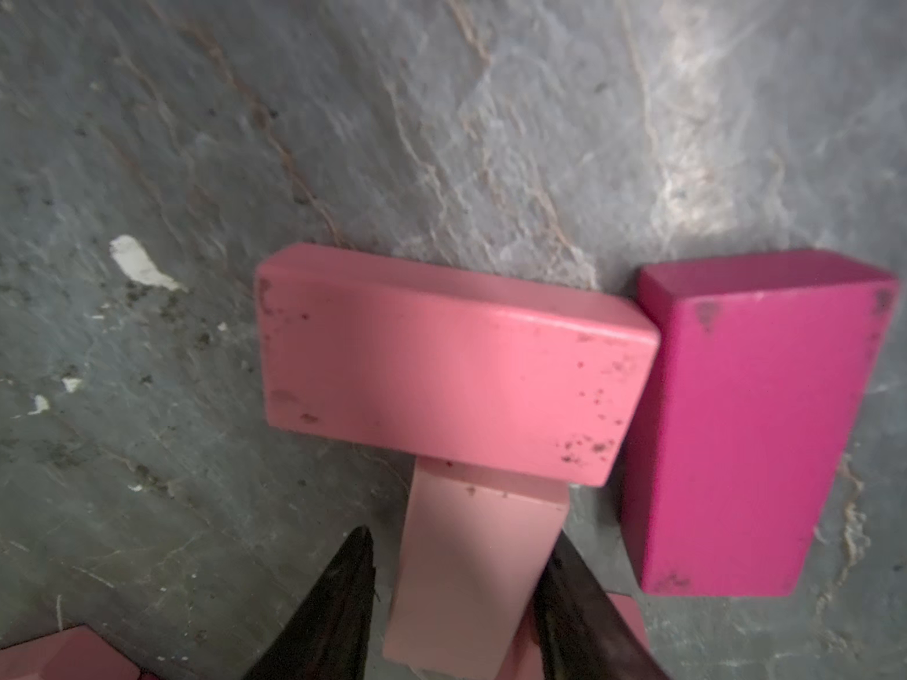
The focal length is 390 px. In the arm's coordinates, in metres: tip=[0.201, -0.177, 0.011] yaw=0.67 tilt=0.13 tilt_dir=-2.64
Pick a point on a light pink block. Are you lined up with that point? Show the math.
Light pink block: pixel (471, 571)
Spot straight below the gripper: (453, 552)
Error right in the picture: about 0.005 m
Error up in the picture: about 0.015 m (as if seen from straight overhead; perspective puts the point's pixel below the landing spot)
Picture right, in the arm's axes = (cos(yaw), sin(yaw)) = (cos(0.67), sin(0.67)) = (0.784, 0.621)
Picture up, in the arm's axes = (-sin(yaw), cos(yaw)) = (-0.621, 0.784)
Move = error right * picture right + error up * picture up = 0.005 * (0.784, 0.621) + 0.015 * (-0.621, 0.784) = (-0.005, 0.015) m
Target = tip + move = (0.201, -0.177) + (-0.005, 0.015) = (0.196, -0.162) m
Distance to move = sqrt((-0.005)^2 + 0.015^2) = 0.016 m
Lined up (within 0.02 m)? 0.016 < 0.02, so yes
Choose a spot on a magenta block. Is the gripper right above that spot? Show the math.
Magenta block: pixel (741, 420)
Spot straight below the gripper: (453, 552)
Error right in the picture: about 0.047 m
Error up in the picture: about 0.050 m
Picture right, in the arm's axes = (cos(yaw), sin(yaw)) = (cos(0.67), sin(0.67)) = (0.784, 0.621)
Picture up, in the arm's axes = (-sin(yaw), cos(yaw)) = (-0.621, 0.784)
Move = error right * picture right + error up * picture up = 0.047 * (0.784, 0.621) + 0.050 * (-0.621, 0.784) = (0.006, 0.068) m
Target = tip + move = (0.201, -0.177) + (0.006, 0.068) = (0.207, -0.109) m
Distance to move = sqrt(0.006^2 + 0.068^2) = 0.068 m
Lined up (within 0.02 m)? 0.068 >= 0.02, so no
